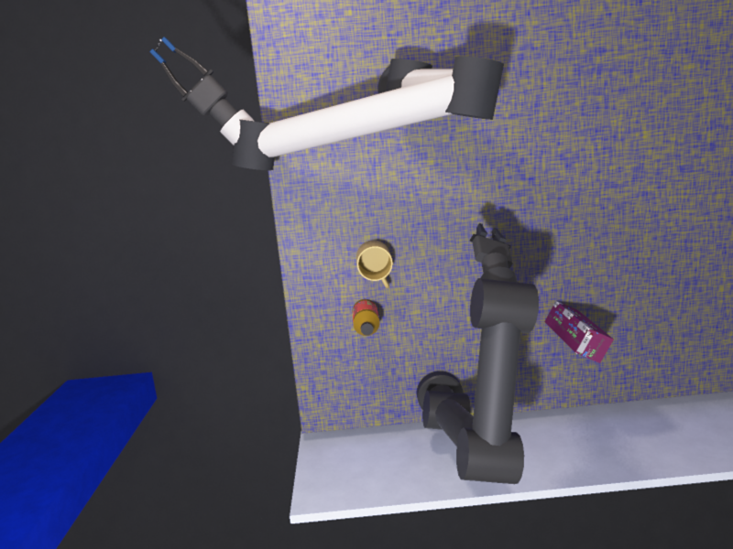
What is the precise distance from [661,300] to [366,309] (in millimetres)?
793

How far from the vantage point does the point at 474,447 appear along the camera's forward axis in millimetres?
1048

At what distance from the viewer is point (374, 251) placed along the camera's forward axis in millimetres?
1479

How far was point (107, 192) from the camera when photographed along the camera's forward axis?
2323mm

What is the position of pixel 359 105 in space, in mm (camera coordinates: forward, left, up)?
(1158, 14, 336)

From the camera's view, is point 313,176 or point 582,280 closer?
point 313,176

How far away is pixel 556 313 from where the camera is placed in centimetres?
150.4

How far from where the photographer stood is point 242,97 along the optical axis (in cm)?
225.1

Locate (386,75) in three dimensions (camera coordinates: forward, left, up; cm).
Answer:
(134.3, -4.5, 45.9)

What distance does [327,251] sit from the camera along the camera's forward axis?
1.479 metres

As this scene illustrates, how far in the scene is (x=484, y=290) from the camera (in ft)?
3.450

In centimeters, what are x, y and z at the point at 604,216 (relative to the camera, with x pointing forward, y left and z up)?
(148.4, -60.5, 14.8)

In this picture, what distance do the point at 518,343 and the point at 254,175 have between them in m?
1.543

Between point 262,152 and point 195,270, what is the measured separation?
1.274 m

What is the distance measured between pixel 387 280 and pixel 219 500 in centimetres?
175.8

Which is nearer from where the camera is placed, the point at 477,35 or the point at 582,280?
the point at 477,35

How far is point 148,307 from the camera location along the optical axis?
2451 millimetres

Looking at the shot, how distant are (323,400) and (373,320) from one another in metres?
0.318

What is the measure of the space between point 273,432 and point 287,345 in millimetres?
424

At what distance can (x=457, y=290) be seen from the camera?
1.519m
